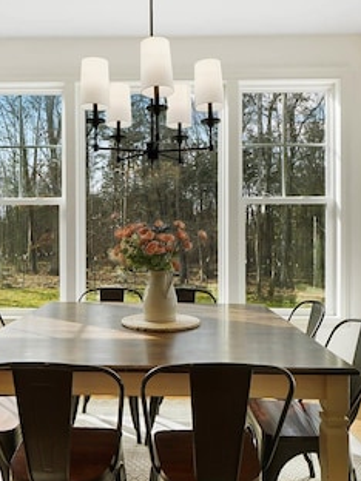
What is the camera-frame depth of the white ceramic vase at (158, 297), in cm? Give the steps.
Edge pixels: (160, 270), (160, 323)
True size across the line of sight: about 24.7 cm
Apparent size = 323 - 270 = 53 px
Focal length: about 540 px
Depth = focal length * true size / apparent size = 540 * 24.7 / 53 = 251.7 cm
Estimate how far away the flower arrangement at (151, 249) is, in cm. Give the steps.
Edge pixels: (113, 246), (192, 246)
True size across the line of sight: about 35.0 cm
Apparent size = 192 - 113 = 79 px
Depth = focal length * true size / apparent size = 540 * 35.0 / 79 = 239.2 cm
